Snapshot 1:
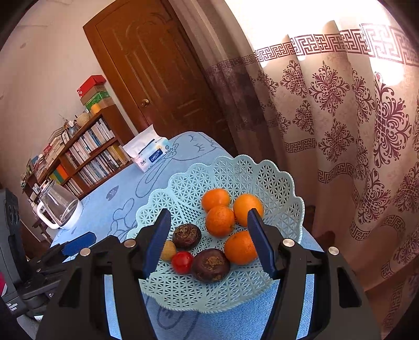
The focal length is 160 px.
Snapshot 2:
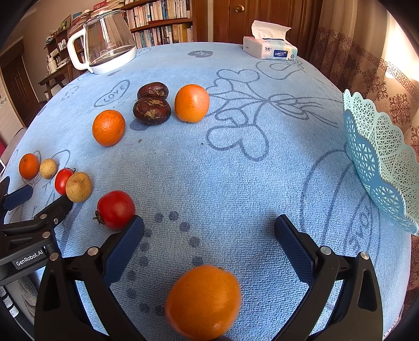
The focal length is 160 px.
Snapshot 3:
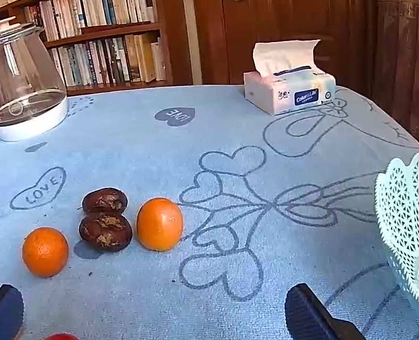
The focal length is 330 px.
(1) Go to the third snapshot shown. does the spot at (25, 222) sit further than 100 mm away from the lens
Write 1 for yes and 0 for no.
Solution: 1
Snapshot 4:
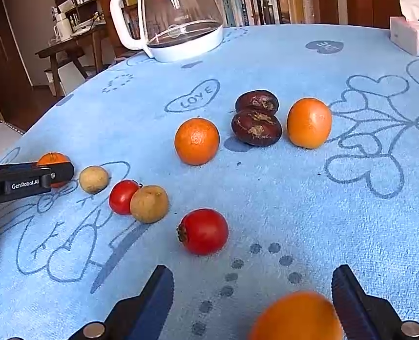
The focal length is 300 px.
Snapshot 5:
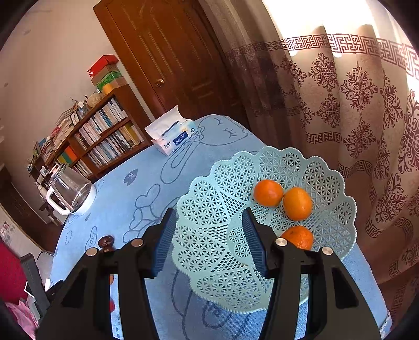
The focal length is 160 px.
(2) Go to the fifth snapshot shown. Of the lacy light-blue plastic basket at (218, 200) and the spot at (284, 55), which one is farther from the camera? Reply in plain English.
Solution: Comparing the lacy light-blue plastic basket at (218, 200) and the spot at (284, 55), the more distant object is the spot at (284, 55).
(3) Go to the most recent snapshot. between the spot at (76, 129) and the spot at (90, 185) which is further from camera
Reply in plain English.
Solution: In terms of distance to the camera, between the spot at (76, 129) and the spot at (90, 185) the larger belongs to the spot at (76, 129).
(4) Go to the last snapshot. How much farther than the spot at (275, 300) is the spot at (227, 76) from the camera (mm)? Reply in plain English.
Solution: The front-to-back separation from the spot at (275, 300) back to the spot at (227, 76) is 1109 mm.
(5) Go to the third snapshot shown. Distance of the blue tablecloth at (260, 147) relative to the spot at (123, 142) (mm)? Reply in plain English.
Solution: The vector from the spot at (123, 142) to the blue tablecloth at (260, 147) has a length of 179 mm.
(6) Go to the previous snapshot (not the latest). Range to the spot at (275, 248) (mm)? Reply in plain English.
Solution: From the lens, the spot at (275, 248) is about 172 mm away.
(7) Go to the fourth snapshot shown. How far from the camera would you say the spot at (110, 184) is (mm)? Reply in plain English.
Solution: The camera's distance to the spot at (110, 184) comes out to 270 mm.
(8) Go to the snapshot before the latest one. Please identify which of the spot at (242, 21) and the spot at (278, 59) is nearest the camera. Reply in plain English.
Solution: Measured from the camera, the closer of the spot at (242, 21) and the spot at (278, 59) is the spot at (278, 59).
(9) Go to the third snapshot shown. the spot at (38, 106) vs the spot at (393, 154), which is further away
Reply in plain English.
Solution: Comparing how far the spot at (38, 106) and the spot at (393, 154) are from the camera, the farther is the spot at (38, 106).
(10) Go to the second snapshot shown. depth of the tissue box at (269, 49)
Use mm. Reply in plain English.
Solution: The tissue box at (269, 49) sits 288 mm from the camera.
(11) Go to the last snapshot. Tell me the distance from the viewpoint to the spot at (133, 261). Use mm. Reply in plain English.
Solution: From the lens, the spot at (133, 261) is about 62 mm away.
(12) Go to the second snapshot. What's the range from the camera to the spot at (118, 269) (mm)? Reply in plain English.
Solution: From the lens, the spot at (118, 269) is about 64 mm away.
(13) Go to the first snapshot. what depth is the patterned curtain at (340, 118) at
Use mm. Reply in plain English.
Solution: The camera's distance to the patterned curtain at (340, 118) comes out to 317 mm.
